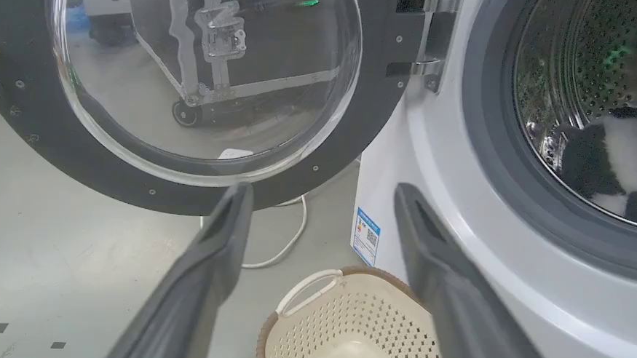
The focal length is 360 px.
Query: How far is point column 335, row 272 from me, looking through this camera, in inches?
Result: Looks like 20.7in.
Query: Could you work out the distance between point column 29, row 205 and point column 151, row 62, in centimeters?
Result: About 79.6cm apart.
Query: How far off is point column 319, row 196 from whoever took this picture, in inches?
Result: I'd estimate 36.6in.
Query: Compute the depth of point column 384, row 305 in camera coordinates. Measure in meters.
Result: Depth: 0.552m.
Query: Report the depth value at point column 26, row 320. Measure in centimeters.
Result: 60.9cm from the camera.
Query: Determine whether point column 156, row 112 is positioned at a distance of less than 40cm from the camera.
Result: Yes
